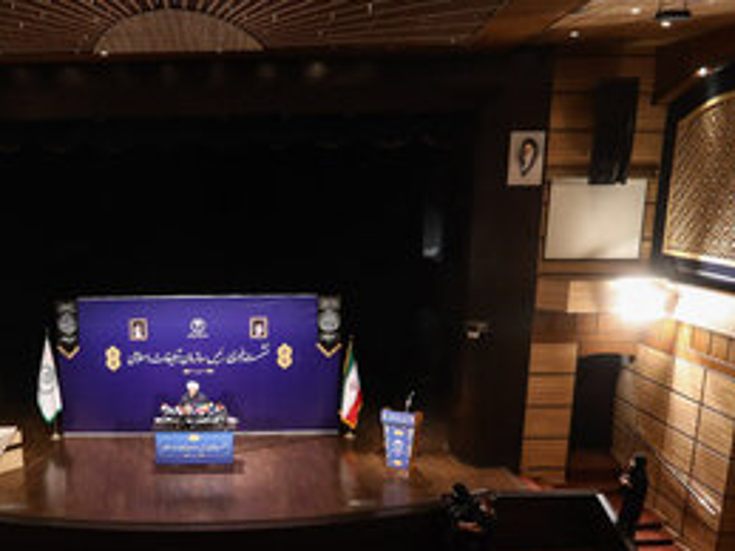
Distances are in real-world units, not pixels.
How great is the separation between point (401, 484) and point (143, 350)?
5.20 m

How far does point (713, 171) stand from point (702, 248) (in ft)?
3.37

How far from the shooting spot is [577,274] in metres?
13.4

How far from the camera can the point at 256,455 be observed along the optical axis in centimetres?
1308

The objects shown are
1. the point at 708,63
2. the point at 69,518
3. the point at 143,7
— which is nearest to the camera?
the point at 143,7

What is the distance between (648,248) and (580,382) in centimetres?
258

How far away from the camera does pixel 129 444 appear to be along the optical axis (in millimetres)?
13294

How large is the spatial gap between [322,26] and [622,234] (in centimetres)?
621

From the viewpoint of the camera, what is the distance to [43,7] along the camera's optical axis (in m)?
7.67

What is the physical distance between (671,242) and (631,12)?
3.97 metres

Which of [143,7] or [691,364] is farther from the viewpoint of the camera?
[691,364]

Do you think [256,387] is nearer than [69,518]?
No

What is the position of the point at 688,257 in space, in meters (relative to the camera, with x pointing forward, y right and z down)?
(12.57, 4.37, -0.16)

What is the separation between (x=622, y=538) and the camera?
11498 mm

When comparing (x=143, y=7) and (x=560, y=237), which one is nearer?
(x=143, y=7)

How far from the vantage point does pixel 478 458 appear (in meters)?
13.2

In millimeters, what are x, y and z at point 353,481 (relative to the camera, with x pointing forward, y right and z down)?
(12023, -272, 3192)

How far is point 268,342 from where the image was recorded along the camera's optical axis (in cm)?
1424

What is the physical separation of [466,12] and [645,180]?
17.4ft

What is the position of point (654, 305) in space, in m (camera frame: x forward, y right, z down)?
(13.06, 4.11, 0.55)

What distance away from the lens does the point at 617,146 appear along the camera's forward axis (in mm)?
12896

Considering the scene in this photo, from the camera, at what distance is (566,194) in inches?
521

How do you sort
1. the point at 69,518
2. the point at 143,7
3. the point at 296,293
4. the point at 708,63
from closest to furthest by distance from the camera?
1. the point at 143,7
2. the point at 69,518
3. the point at 708,63
4. the point at 296,293
